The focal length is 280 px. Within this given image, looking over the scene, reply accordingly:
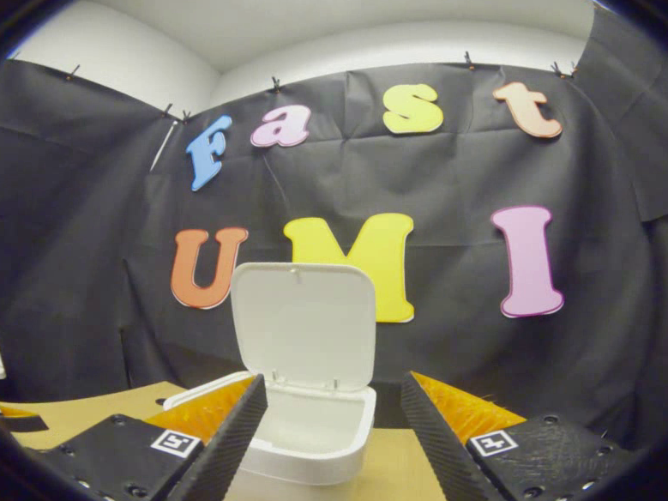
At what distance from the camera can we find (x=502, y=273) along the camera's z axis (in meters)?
0.54

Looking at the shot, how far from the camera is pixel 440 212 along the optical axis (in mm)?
646

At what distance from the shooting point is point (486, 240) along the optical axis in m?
0.58

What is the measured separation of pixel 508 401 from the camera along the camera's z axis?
0.48 meters

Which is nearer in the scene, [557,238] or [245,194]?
[557,238]

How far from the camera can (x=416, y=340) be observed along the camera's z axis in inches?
23.14

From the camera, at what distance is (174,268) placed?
0.87m

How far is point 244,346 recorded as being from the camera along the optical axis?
1.215ft

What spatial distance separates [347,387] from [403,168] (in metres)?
0.62

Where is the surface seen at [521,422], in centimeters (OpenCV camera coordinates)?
(7.0, 7.2, 6.3)

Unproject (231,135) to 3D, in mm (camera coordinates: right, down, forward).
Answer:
(-422, -540, 985)

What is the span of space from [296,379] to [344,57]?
1.83 m

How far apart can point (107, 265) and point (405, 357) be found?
1.15 meters

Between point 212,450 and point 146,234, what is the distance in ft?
3.85

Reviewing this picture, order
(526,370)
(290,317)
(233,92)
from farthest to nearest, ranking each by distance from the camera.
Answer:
(233,92), (526,370), (290,317)

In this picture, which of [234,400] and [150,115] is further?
[150,115]

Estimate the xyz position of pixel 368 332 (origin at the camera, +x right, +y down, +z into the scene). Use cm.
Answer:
(4.4, 11.8, 33.1)

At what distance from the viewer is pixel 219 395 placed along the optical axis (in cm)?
11.2

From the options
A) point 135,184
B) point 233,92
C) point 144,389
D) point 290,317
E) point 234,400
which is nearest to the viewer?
point 234,400

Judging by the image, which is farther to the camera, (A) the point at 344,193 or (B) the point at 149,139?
(B) the point at 149,139

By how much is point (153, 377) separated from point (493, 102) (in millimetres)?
1639

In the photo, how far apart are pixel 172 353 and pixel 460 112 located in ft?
4.33

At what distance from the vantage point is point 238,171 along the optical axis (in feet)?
2.97
